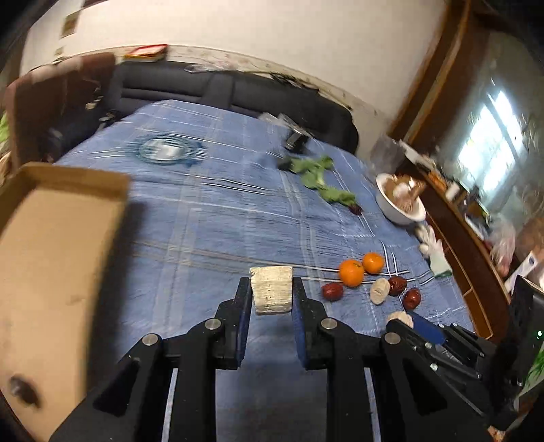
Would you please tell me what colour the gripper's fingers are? The gripper's fingers are black.
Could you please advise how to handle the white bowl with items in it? Keep it level and grip it gently so that nothing spills out.
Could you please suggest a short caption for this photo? Gripper above a cluttered cloth-covered surface
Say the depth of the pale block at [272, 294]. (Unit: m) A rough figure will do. 0.10
